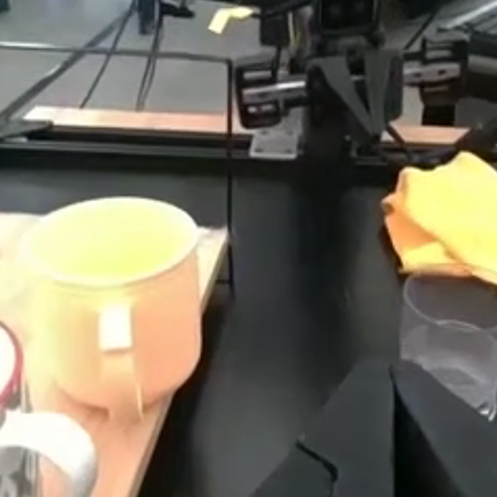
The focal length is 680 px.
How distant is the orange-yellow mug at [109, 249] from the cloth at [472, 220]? roughly 34.9 cm
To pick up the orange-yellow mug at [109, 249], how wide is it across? roughly 8.1 cm
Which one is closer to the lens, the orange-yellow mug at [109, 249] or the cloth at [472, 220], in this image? the orange-yellow mug
